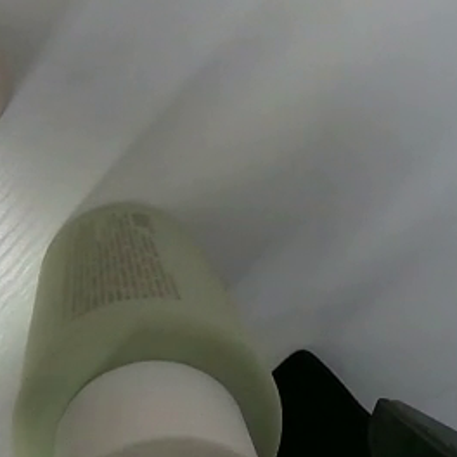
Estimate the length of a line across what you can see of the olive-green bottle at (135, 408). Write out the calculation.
Actual span ≈ 6.5 cm
Edges: (20, 392), (278, 428)
Apparent span = √((278 - 20)² + (428 - 392)²) = 260 px
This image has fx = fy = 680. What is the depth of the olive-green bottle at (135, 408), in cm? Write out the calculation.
Distance = focal length × actual span / apparent span = 680 × 6.5 / 260 = 17.0 cm
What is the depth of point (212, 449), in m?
0.135
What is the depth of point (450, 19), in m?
0.258
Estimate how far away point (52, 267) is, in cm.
23.3
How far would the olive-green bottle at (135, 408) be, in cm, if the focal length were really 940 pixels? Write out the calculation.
Distance = focal length × actual span / apparent span = 940 × 6.5 / 260 = 23.5 cm
